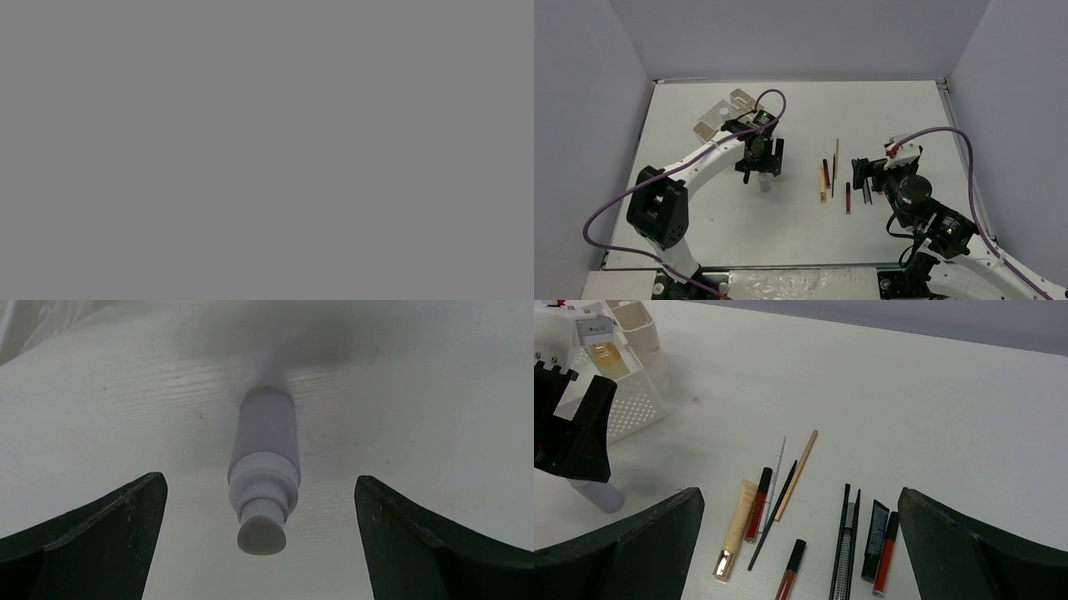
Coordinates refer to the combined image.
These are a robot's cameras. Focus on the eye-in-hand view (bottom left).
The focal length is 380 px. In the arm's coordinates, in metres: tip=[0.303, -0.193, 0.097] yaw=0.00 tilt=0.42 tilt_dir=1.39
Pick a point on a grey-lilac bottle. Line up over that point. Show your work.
Grey-lilac bottle: at (263, 475)
Spot straight below the gripper: (260, 481)
Error right in the image ~ 0.002 m
Error up in the image ~ 0.006 m
Image right, in the arm's axes = (cos(yaw), sin(yaw)) = (cos(0.00), sin(0.00)) = (1.000, 0.000)
Image up, in the arm's axes = (-sin(yaw), cos(yaw)) = (0.000, 1.000)
Move = error right * image right + error up * image up = 0.002 * (1.000, 0.000) + 0.006 * (0.000, 1.000) = (0.002, 0.006) m
Goal = tip + move = (0.303, -0.193) + (0.002, 0.006) = (0.305, -0.187) m
Length of the move = sqrt(0.002**2 + 0.006**2) = 0.006 m
Lined up to begin with (within 0.02 m)? 0.006 < 0.02, so yes
